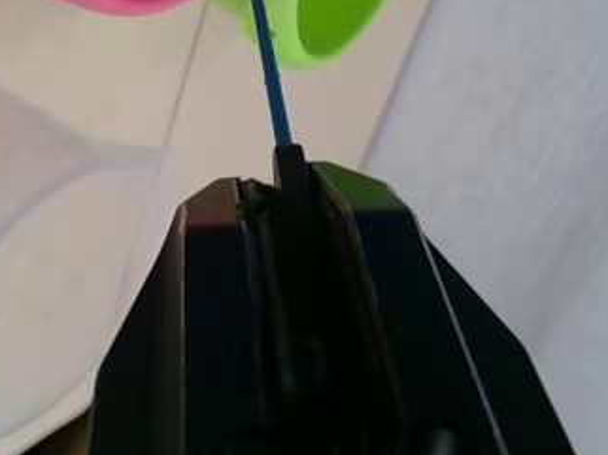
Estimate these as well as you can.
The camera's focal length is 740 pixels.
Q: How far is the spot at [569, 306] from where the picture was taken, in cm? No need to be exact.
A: About 77 cm
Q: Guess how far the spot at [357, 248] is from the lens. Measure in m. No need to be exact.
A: About 0.07 m
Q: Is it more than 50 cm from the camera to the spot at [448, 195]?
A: Yes
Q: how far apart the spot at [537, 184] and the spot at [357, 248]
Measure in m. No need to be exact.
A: About 0.71 m
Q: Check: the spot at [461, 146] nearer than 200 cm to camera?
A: Yes
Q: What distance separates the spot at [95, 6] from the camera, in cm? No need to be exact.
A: About 18 cm
